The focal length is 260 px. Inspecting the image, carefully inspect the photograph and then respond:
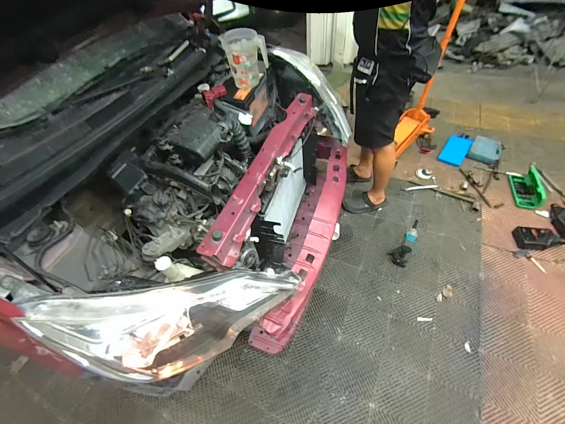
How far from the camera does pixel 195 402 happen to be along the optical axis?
120.3 cm

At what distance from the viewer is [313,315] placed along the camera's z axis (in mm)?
1392

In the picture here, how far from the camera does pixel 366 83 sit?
116.4 cm

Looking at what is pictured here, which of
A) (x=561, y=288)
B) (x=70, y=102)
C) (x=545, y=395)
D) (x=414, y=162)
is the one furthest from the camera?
(x=414, y=162)

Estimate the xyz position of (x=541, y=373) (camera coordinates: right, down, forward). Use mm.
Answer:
(1148, 714, 1159)

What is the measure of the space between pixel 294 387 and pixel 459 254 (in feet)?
3.910

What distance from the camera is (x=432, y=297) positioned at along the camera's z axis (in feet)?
4.618

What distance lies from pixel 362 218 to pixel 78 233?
4.993 ft

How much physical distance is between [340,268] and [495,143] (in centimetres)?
167.4

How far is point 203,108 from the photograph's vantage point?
1.043 metres

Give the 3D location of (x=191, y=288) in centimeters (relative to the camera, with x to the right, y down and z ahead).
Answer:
(-23.3, 19.5, 67.2)

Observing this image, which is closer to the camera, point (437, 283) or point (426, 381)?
point (426, 381)

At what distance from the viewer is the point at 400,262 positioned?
150.3cm

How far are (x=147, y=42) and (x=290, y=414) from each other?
1.753 metres

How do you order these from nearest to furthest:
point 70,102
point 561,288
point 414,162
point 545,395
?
point 70,102
point 545,395
point 561,288
point 414,162

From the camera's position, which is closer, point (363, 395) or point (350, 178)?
point (363, 395)

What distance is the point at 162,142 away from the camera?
0.927 m

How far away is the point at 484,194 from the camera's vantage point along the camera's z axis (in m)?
1.810

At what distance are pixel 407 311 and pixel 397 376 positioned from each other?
0.314 meters

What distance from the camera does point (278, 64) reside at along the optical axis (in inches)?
54.72

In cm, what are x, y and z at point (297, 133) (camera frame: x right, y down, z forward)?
(6.4, -34.0, 113.9)

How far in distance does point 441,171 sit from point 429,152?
22.9cm

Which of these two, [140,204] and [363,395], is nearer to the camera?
[140,204]
